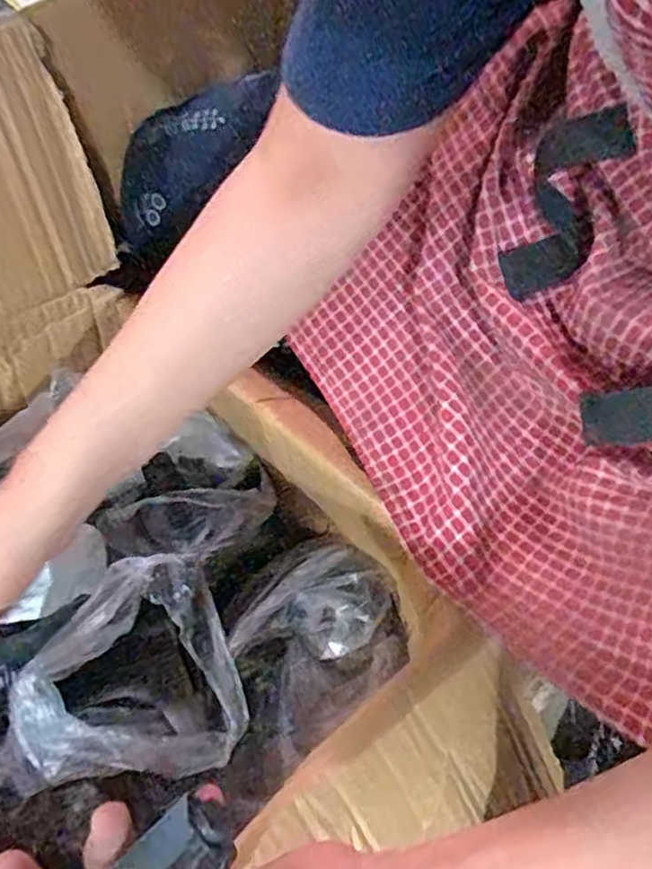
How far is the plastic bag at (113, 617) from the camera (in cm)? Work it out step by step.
Endpoints: (7, 697), (245, 697)
True size ≈ 14.4 cm
Size in pixels = 245 - 7 = 238 px
Focal length ≈ 700 px
Depth = focal length · true size / size in pixels = 700 · 14.4 / 238 = 42.4 cm
